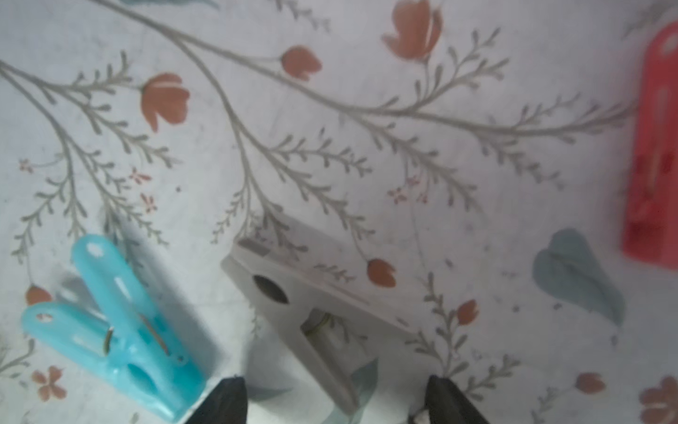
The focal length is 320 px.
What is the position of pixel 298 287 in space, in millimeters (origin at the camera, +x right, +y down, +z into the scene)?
(-11, 19, 84)

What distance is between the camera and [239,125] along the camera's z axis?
0.094m

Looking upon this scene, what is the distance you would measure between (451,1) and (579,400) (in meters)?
0.116

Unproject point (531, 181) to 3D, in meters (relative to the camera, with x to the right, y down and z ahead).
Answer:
(0.055, -0.008, 0.091)

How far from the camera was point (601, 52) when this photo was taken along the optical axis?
0.088 meters

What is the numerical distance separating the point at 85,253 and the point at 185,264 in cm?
2.7

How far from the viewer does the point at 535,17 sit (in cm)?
8.8

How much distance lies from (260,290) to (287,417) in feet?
0.149

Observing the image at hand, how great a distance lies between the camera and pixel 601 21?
87 millimetres

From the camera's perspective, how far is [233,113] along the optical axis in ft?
0.308

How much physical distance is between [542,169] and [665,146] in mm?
26

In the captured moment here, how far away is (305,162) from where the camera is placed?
9.4 cm

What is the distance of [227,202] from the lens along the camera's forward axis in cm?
9.6

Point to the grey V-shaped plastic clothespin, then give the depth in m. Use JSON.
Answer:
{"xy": [301, 303], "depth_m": 0.085}

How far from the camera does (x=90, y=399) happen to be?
4.08 inches
